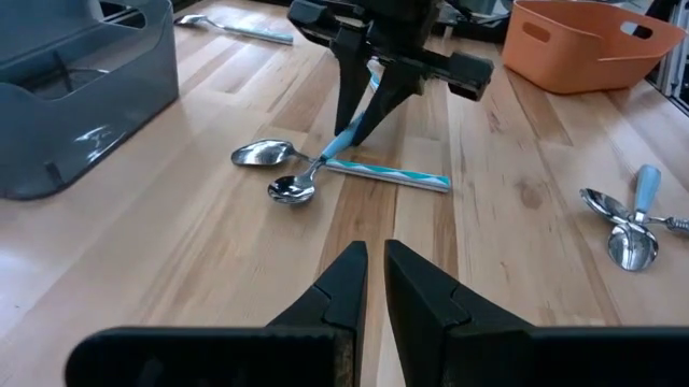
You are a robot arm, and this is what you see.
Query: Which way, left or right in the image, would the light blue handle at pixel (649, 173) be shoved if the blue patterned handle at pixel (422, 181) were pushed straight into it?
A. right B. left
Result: A. right
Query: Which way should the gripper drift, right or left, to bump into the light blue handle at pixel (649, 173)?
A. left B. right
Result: B. right
